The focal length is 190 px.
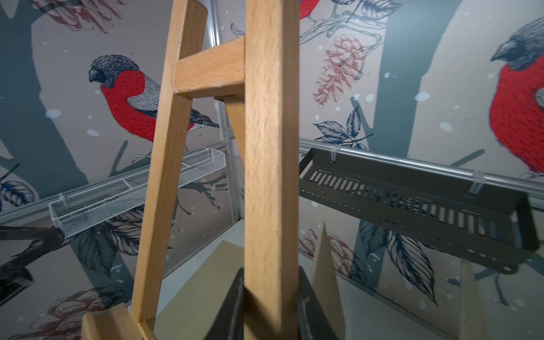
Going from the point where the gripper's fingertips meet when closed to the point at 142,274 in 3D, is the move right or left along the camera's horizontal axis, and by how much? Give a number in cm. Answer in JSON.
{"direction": "left", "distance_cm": 9.9}

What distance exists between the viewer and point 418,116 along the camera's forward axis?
42.5 centimetres

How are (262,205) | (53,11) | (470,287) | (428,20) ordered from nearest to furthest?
(262,205) → (470,287) → (428,20) → (53,11)

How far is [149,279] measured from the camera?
148mm

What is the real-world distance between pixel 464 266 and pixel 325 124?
0.400 m

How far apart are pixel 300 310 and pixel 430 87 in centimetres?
50.6

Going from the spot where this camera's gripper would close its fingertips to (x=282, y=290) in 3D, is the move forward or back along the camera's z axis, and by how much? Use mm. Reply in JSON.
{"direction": "back", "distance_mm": 23}

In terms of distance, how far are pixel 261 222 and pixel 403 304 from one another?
0.750 m

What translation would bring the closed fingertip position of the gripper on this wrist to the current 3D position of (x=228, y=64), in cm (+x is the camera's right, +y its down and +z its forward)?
(-2.2, -9.9, 0.0)

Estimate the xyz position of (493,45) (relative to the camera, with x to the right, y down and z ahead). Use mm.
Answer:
(390, -199, 331)

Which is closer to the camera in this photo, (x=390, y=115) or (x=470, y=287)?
(x=470, y=287)

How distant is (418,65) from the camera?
40.0cm

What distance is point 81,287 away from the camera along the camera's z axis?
545mm

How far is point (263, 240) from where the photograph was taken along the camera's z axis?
0.240ft

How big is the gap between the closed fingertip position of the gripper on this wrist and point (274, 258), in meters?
0.031

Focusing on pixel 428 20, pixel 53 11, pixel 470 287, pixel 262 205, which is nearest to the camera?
pixel 262 205

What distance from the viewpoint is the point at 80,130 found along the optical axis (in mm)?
478

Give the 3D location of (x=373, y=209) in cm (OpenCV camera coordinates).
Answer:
(20.4, 7.6, 37.9)

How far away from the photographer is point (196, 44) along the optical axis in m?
0.126

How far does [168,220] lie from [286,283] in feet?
0.364

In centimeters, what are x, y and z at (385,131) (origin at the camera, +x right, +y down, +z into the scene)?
(28.6, -8.4, 47.5)

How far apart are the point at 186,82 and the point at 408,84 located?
48.2 centimetres

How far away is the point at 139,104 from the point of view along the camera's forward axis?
1.845ft

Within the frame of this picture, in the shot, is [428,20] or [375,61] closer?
[428,20]

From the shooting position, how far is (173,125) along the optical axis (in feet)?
0.422

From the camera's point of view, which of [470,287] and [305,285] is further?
[470,287]

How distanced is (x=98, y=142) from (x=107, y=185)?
10.9 centimetres
